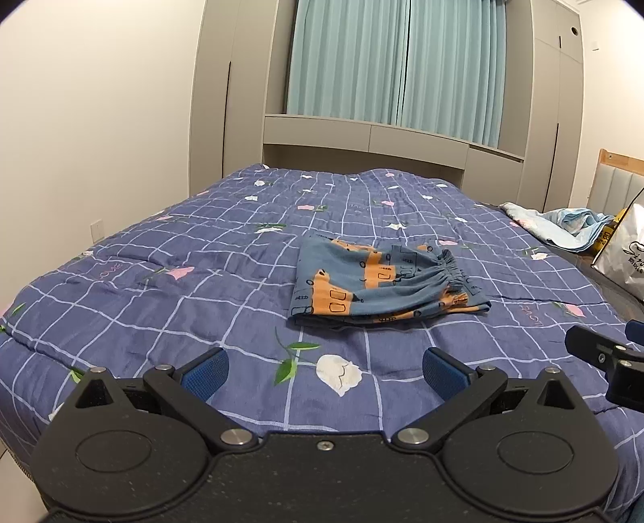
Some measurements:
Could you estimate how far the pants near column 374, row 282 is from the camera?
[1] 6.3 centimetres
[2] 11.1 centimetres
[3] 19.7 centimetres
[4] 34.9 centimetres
4
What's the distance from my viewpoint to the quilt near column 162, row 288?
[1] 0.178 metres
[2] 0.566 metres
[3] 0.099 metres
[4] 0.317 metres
4
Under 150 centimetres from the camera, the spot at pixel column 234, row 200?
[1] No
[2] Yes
2
